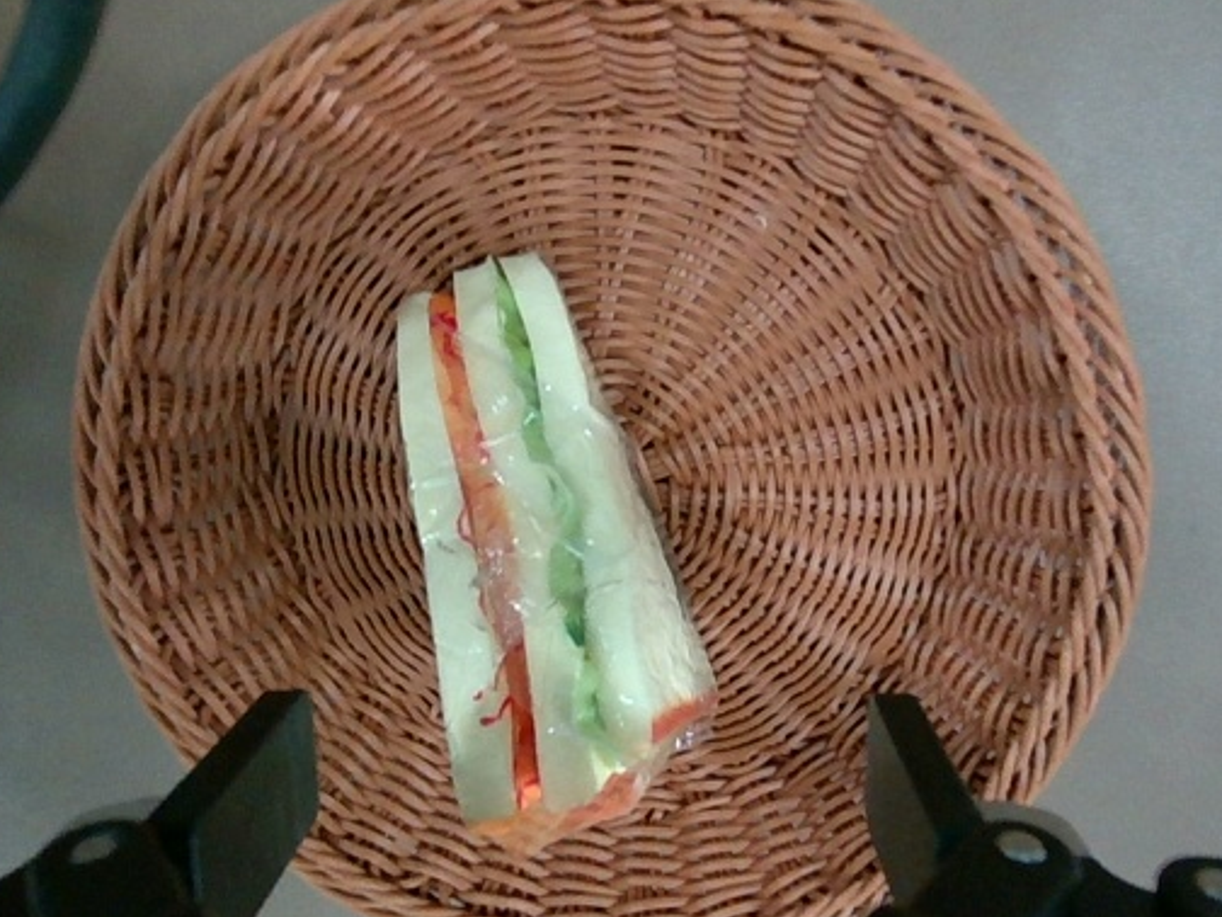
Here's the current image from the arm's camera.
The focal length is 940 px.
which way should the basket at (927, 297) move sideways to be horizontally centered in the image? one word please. Left
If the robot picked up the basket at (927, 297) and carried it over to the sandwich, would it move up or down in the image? Down
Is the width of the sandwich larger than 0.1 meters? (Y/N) N
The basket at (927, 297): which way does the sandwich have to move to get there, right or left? Right
